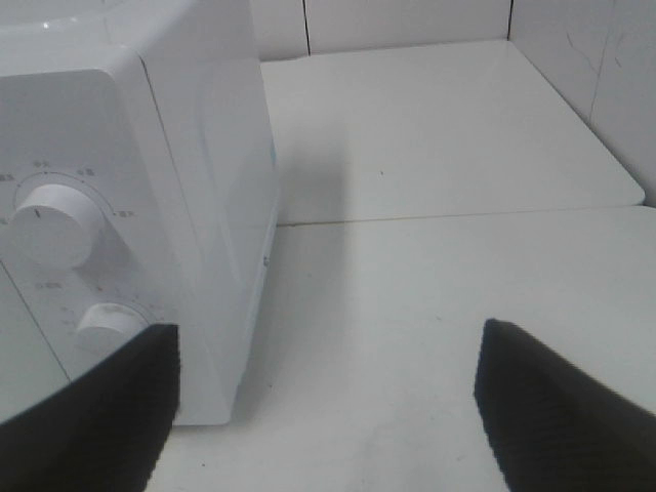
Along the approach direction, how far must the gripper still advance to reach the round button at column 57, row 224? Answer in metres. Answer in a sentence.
The approach depth from the fingertips to the round button at column 57, row 224 is about 0.118 metres.
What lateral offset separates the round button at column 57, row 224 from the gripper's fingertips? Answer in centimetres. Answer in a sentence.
The sideways correction needed to align the end effector with the round button at column 57, row 224 is 11.9 centimetres to the left.
